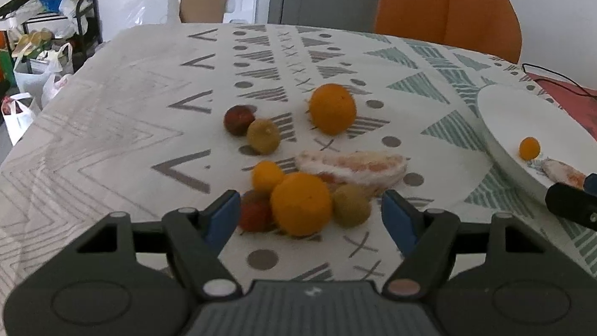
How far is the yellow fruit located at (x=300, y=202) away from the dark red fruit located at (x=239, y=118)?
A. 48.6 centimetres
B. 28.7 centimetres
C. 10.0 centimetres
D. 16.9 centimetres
C

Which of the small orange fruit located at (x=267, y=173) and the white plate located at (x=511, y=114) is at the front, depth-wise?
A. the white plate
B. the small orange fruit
B

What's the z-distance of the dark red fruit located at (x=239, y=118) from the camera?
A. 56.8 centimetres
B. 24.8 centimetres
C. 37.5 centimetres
B

